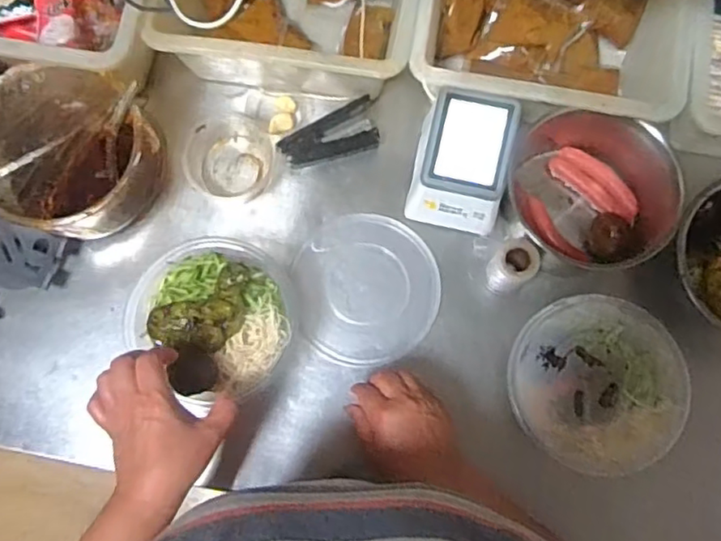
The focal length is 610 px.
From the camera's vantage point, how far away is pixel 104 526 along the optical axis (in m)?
0.46

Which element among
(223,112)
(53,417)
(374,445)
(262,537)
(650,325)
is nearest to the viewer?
(262,537)

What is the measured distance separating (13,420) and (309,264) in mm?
362

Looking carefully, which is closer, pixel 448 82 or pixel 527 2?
pixel 448 82

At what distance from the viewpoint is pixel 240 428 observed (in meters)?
0.65

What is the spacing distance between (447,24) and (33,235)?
52.1cm

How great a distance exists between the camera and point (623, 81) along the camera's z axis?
0.73 metres

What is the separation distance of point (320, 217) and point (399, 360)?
185 mm

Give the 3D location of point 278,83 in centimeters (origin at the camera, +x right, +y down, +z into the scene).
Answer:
(-9.5, -21.5, 70.4)

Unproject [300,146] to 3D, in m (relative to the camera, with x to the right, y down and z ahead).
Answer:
(-0.069, -0.141, 0.695)

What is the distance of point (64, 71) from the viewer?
63.7 centimetres

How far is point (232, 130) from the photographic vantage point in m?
0.72

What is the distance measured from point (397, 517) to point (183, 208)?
0.46 m

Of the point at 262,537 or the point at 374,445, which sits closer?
the point at 262,537

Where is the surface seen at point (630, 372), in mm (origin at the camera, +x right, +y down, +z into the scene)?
(263, 100, 594)

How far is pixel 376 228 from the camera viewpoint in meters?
0.70

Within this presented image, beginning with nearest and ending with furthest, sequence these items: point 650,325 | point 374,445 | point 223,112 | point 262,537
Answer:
point 262,537
point 374,445
point 650,325
point 223,112

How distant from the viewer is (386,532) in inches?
14.47

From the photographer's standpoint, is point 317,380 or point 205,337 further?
point 317,380

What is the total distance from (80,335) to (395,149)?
0.41 metres

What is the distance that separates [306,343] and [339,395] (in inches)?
2.66

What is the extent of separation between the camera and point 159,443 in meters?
0.48

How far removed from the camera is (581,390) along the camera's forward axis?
0.59 metres
